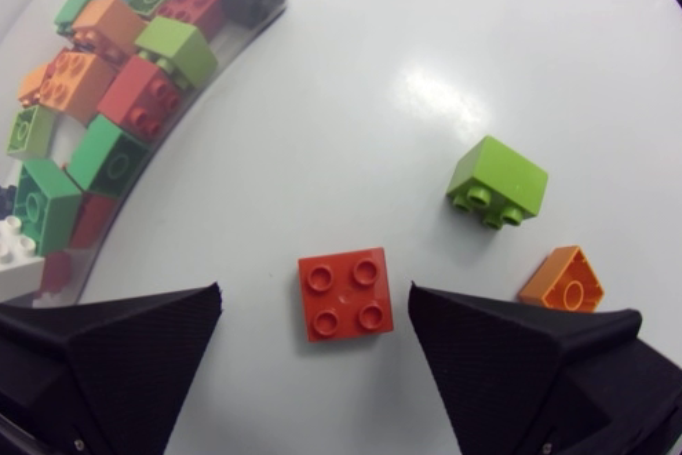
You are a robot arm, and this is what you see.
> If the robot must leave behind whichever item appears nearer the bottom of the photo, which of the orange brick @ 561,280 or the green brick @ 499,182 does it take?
The green brick.
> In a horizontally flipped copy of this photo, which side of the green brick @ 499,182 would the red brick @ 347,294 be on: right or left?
Right.
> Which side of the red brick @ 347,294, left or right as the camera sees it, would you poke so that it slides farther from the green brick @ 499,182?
Right.
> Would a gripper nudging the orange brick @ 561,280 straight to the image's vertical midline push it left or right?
Left.
